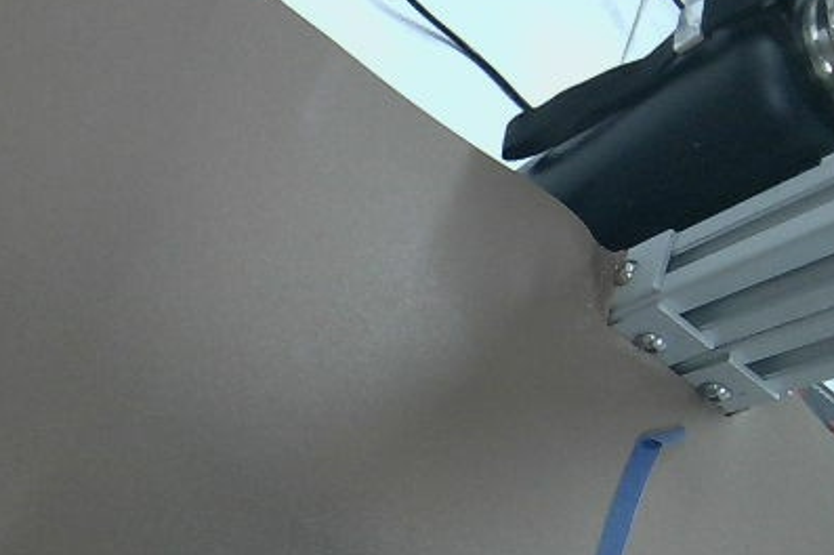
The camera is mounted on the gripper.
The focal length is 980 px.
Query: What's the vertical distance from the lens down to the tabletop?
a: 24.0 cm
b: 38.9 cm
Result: a
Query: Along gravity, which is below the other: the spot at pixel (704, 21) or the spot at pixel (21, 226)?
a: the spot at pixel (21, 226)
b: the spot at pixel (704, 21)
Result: a
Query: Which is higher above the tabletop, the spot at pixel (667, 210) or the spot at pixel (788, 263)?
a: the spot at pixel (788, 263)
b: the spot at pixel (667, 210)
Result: a
